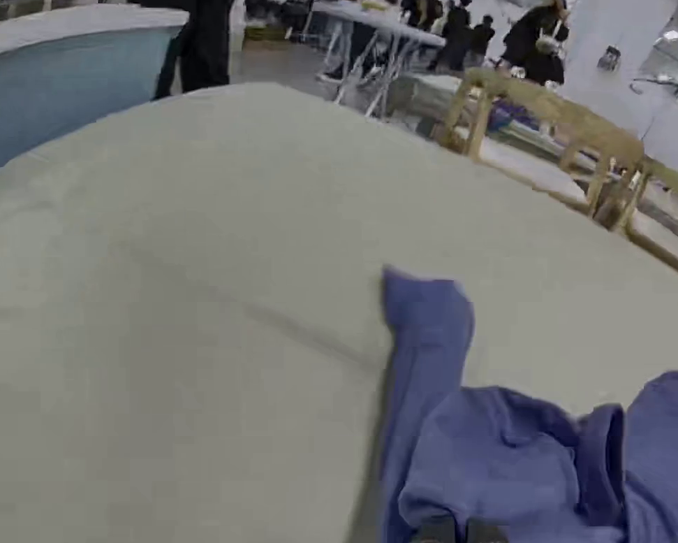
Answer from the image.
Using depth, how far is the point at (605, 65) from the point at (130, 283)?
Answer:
Looks like 680.8 centimeters.
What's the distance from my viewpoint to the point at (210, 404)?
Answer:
The point at (210, 404) sits about 24.8 centimeters away.
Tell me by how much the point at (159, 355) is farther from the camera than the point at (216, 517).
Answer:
My estimate is 8.2 centimeters.
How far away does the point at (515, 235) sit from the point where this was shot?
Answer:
It's about 57.1 centimeters away.
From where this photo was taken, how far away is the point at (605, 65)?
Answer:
471.5 centimeters, roughly.
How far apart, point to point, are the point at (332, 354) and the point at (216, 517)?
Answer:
14.9 centimeters or so.
